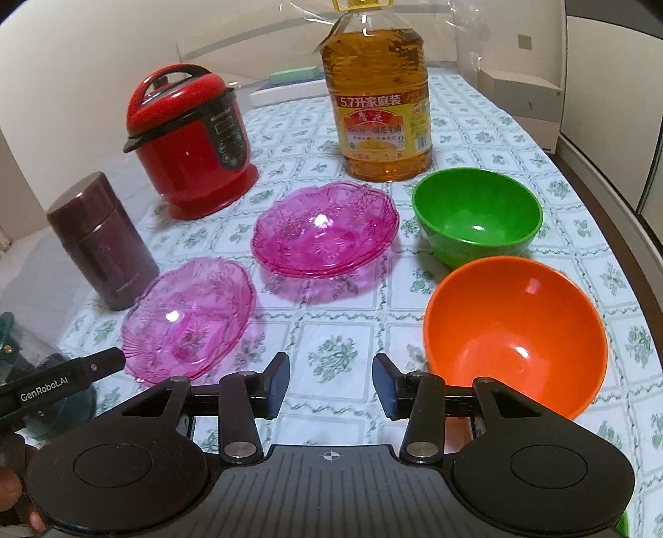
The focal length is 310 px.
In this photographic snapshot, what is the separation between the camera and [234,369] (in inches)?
11.73

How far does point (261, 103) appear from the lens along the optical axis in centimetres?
101.9

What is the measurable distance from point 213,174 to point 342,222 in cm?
25.4

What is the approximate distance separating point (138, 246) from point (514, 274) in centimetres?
47.5

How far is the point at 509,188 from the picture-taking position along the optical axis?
316 millimetres

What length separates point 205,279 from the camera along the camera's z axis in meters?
0.377

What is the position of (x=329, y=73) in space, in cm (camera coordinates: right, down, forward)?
(0.0, -33.3, 40.3)

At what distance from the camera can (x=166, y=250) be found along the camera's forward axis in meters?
0.480

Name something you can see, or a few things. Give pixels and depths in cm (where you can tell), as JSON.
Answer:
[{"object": "orange bowl", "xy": [514, 331], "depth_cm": 24.2}, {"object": "green bowl", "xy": [477, 215], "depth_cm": 35.6}, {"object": "maroon flask", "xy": [100, 240], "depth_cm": 33.0}, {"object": "single pink glass plate", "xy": [189, 317]}, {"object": "red cooker", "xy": [191, 141], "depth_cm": 42.9}, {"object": "large oil bottle", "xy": [379, 104], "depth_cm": 40.0}]

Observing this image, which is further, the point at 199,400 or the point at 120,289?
the point at 120,289

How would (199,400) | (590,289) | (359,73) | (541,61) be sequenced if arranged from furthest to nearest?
1. (541,61)
2. (359,73)
3. (590,289)
4. (199,400)

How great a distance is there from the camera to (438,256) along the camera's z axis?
32.0 cm

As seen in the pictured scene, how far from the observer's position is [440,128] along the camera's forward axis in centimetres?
60.4

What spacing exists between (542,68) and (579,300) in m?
1.933

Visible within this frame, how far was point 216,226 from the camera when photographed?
483mm

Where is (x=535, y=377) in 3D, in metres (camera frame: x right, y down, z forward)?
(0.176, 0.079, 0.214)

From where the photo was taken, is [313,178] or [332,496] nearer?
[332,496]

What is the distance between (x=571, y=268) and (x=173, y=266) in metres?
0.562
